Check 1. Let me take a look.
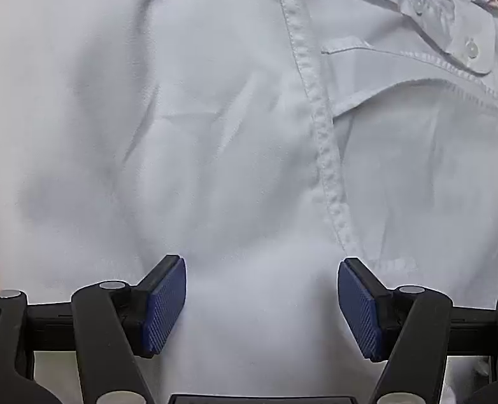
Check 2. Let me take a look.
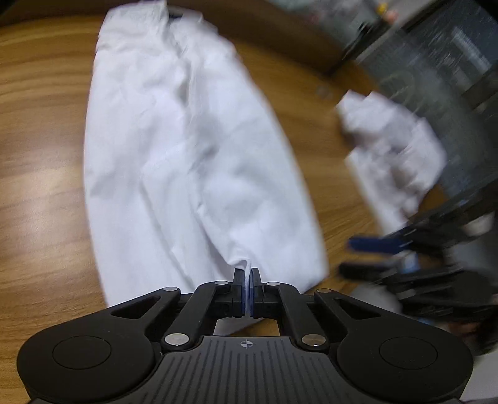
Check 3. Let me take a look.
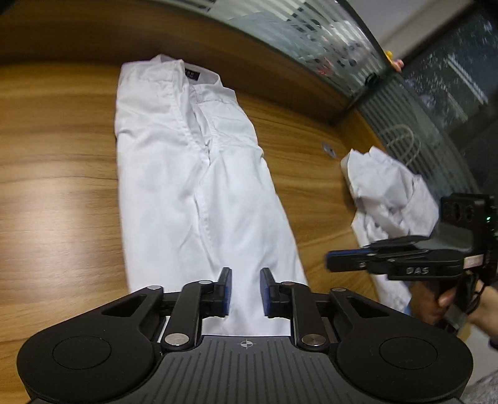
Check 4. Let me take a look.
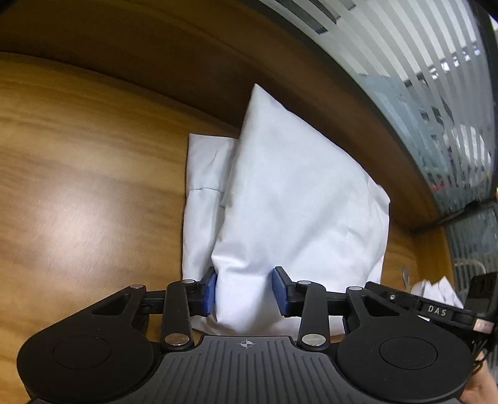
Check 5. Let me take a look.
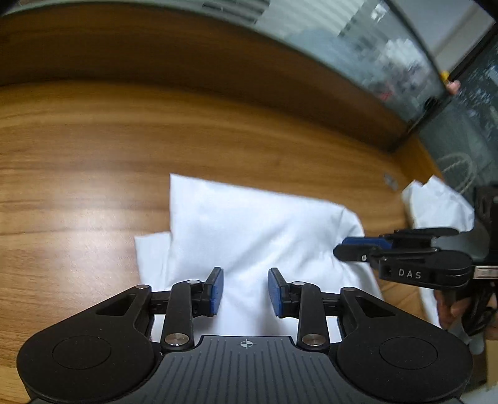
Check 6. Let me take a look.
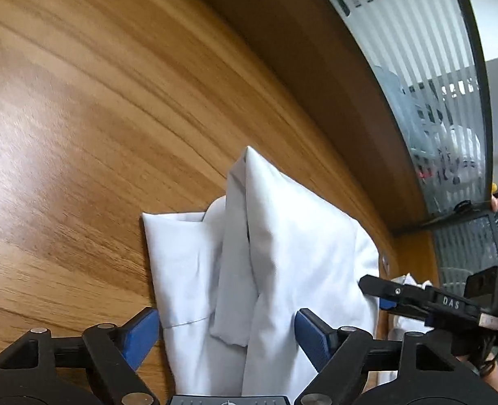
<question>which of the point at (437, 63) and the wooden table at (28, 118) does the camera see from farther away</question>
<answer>Of the point at (437, 63) and the wooden table at (28, 118), the one with the larger depth is the point at (437, 63).</answer>
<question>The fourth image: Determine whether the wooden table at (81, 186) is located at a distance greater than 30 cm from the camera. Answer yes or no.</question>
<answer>no</answer>
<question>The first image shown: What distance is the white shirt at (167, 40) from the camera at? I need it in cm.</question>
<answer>Looking through the camera, the white shirt at (167, 40) is about 16.9 cm away.</answer>
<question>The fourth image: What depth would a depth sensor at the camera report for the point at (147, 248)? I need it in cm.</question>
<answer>Measured from the camera, the point at (147, 248) is 16.2 cm away.</answer>
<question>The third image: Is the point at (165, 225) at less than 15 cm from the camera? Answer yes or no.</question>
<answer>no</answer>
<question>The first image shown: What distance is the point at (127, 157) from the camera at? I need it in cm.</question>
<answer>The range from the camera to the point at (127, 157) is 15.9 cm.</answer>
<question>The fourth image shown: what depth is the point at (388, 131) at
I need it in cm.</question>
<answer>Measured from the camera, the point at (388, 131) is 27.8 cm away.</answer>
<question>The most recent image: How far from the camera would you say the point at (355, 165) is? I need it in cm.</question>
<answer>The point at (355, 165) lies at roughly 68.8 cm from the camera.</answer>
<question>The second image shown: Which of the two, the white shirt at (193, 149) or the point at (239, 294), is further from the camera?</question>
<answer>Given the white shirt at (193, 149) and the point at (239, 294), the farther one from the lens is the white shirt at (193, 149).</answer>
